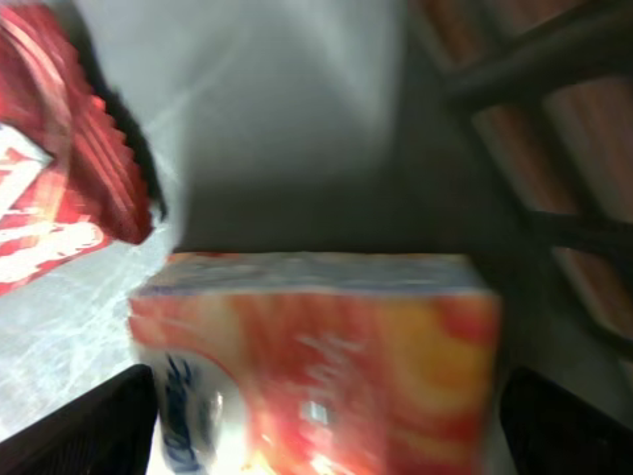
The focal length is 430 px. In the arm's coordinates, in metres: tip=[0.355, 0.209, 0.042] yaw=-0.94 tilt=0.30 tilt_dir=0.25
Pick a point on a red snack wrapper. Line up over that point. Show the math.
Red snack wrapper: at (25, 190)
Going straight down, the gripper lands at: (321, 389)
Offset right in the image: about -0.059 m
Offset up in the image: about 0.044 m
Image right, in the arm's axes = (cos(yaw), sin(yaw)) = (cos(-0.94), sin(-0.94)) = (0.590, -0.808)
Image up, in the arm's axes = (-sin(yaw), cos(yaw)) = (0.808, 0.590)
Move = offset right * image right + offset up * image up = -0.059 * (0.590, -0.808) + 0.044 * (0.808, 0.590) = (0.001, 0.074) m
Target = tip + move = (0.355, 0.209) + (0.001, 0.074) = (0.356, 0.283) m
Distance to move = sqrt(0.001^2 + 0.074^2) = 0.074 m
Lined up to begin with (within 0.02 m)? 0.074 >= 0.02, so no
